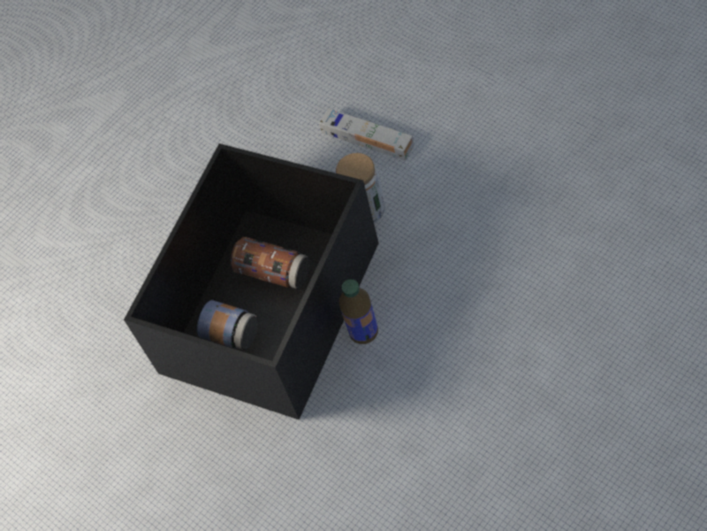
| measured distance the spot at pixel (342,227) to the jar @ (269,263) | 0.2 meters |
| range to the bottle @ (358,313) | 2.2 meters |
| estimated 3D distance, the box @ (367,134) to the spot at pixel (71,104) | 0.7 meters |
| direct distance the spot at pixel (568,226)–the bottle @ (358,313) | 0.5 meters |
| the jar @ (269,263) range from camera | 2.4 meters |
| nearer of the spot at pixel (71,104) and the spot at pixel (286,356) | the spot at pixel (286,356) |
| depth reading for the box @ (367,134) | 2.6 meters |
